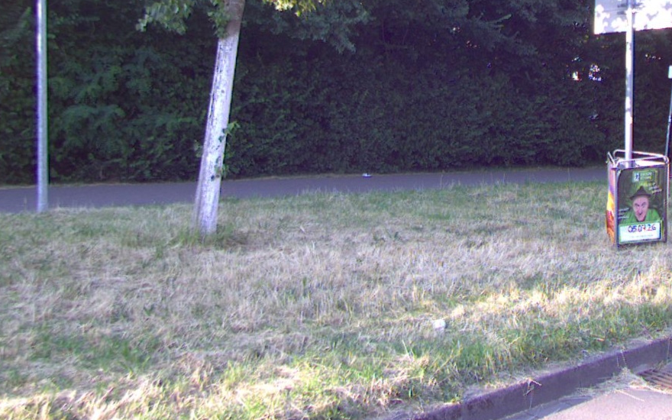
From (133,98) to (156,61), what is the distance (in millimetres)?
916

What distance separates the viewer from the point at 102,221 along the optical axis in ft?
30.1

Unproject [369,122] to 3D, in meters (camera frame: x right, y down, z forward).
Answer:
(0.91, -2.17, 19.54)

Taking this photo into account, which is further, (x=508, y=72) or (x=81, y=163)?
(x=508, y=72)

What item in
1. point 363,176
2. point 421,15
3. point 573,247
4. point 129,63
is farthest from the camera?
point 421,15

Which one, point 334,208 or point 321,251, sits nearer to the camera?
point 321,251

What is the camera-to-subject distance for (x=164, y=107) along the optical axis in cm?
1623

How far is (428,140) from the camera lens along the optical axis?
20284 millimetres

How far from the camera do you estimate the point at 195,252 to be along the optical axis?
24.6ft

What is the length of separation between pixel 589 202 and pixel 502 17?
9317 mm

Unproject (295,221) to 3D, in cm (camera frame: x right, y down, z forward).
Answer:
(-49, 14, 979)

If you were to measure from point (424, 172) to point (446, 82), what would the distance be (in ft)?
9.18

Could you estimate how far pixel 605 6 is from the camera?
849 centimetres

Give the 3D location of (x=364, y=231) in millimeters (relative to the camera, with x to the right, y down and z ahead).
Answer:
(361, 238, 9161)

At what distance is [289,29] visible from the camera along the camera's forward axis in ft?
59.6

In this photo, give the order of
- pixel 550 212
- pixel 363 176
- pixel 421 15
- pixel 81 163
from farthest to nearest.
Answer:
pixel 421 15 > pixel 363 176 > pixel 81 163 > pixel 550 212

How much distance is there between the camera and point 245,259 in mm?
7172

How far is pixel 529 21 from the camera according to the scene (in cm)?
2023

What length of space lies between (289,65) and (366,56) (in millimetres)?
2177

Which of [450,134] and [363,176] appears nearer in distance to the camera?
[363,176]

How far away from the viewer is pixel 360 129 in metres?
19.3

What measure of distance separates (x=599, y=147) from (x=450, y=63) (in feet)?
22.6

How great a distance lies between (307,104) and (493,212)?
8.71m
